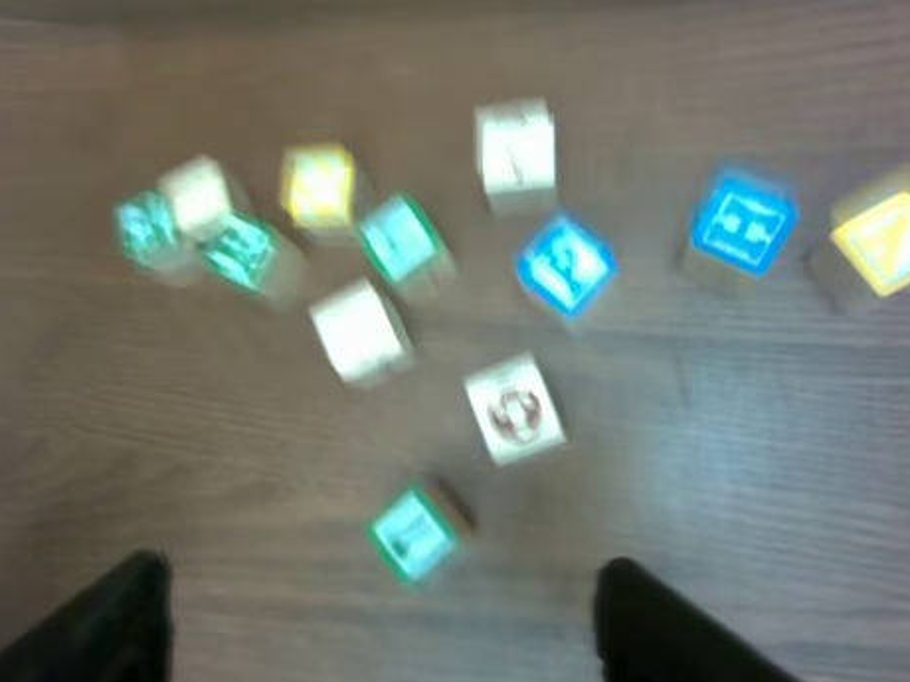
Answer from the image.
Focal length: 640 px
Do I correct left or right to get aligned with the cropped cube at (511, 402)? right
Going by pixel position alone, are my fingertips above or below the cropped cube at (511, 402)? below
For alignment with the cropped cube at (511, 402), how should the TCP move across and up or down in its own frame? 4.2 centimetres right; 5.1 centimetres down
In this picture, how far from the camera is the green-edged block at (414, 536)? about 25.4 centimetres
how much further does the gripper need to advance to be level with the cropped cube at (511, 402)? about 15.0 centimetres
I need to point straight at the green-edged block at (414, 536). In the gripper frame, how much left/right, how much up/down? 0.4 centimetres right; 10.1 centimetres down
